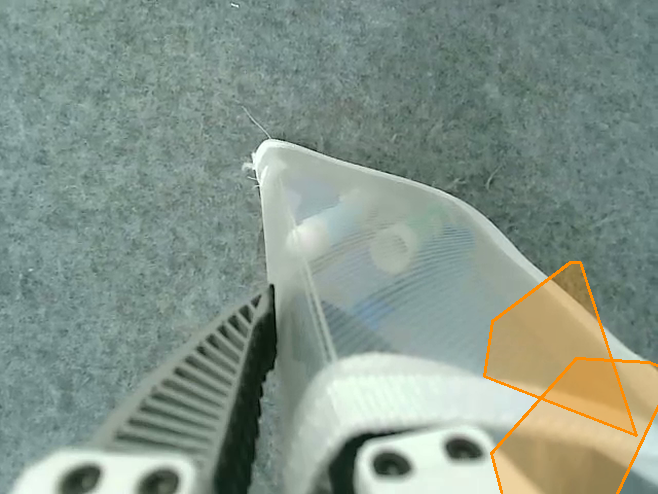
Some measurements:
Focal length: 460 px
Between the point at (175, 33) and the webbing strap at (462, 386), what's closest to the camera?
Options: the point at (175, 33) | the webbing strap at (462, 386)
the webbing strap at (462, 386)
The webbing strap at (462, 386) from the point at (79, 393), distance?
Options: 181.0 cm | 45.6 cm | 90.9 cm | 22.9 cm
22.9 cm
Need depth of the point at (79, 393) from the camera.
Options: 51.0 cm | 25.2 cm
25.2 cm
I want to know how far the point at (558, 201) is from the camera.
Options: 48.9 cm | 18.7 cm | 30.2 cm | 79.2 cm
30.2 cm
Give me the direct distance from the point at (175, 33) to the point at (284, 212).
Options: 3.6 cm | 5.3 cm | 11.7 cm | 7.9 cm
11.7 cm
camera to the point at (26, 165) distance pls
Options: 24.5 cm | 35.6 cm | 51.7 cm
24.5 cm
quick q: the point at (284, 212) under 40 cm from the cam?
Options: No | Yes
Yes
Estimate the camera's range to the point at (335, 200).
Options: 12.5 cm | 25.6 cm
25.6 cm
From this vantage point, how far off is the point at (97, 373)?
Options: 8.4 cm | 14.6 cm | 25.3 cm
25.3 cm
